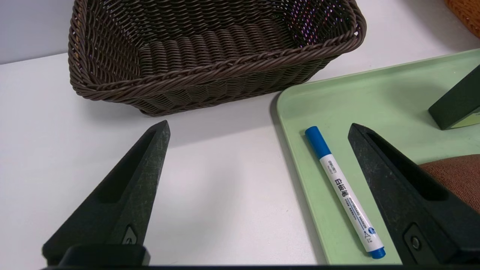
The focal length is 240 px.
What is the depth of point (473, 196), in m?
0.201
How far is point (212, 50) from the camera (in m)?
0.355
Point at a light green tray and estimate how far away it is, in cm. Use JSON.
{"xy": [380, 98], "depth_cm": 31.4}
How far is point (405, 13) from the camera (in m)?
0.390
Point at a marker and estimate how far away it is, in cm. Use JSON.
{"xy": [355, 213], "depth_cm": 23.5}
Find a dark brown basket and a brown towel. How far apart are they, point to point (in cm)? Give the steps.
Dark brown basket: at (169, 56), depth ≈ 35.2 cm
Brown towel: at (455, 171), depth ≈ 21.8 cm
Offset in the image plane ≈ 33.4 cm
Depth offset = 35.2 − 21.8 = 13.4 cm
Total distance = √(offset in the image plane² + depth offset²) = √(33.4² + 13.4²) = 36.0 cm
